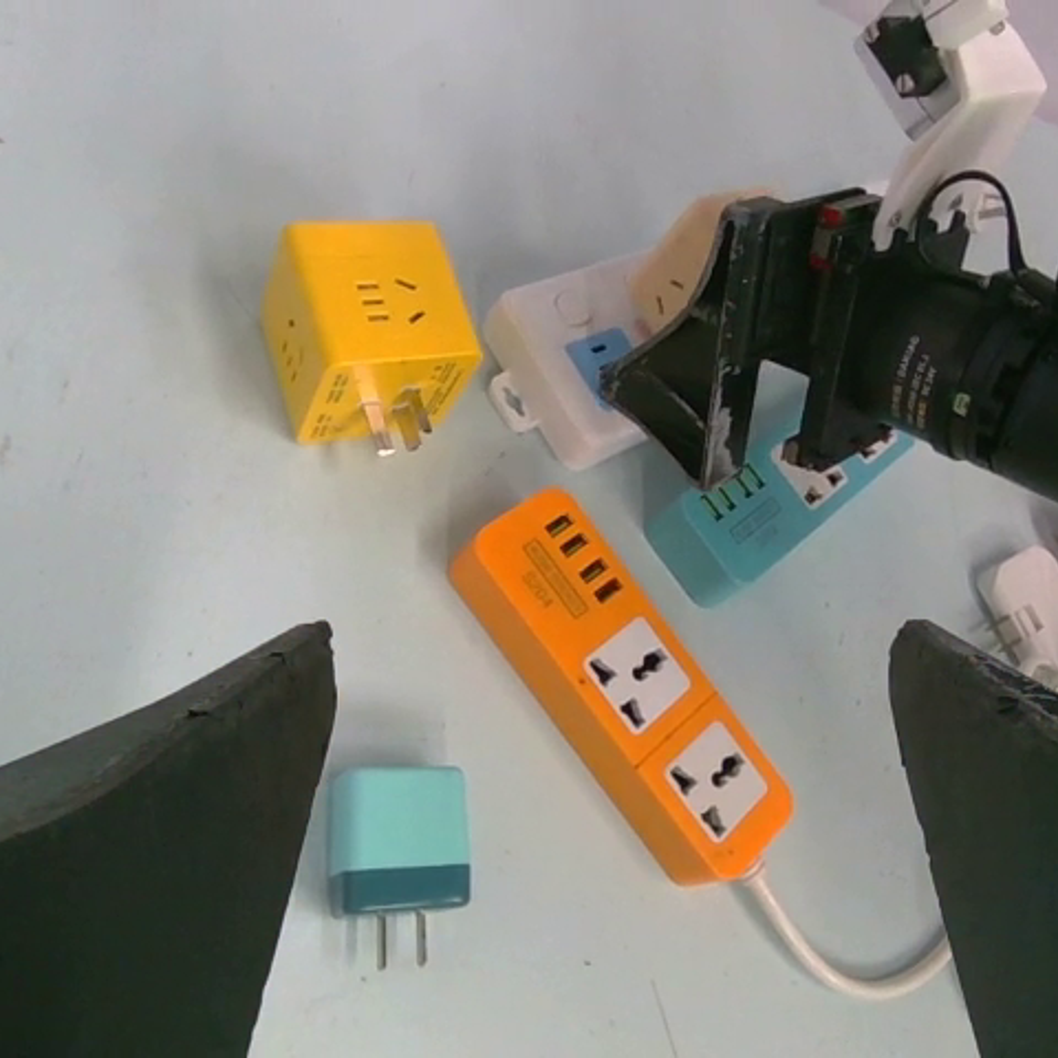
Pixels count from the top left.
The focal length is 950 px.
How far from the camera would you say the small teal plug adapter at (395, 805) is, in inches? 11.8 inches
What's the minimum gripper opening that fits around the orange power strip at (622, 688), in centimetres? 5.6 centimetres
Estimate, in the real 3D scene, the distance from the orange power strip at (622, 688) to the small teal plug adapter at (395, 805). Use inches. 3.6 inches
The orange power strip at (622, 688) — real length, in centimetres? 15.7 centimetres
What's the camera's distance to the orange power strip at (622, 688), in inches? 13.8 inches
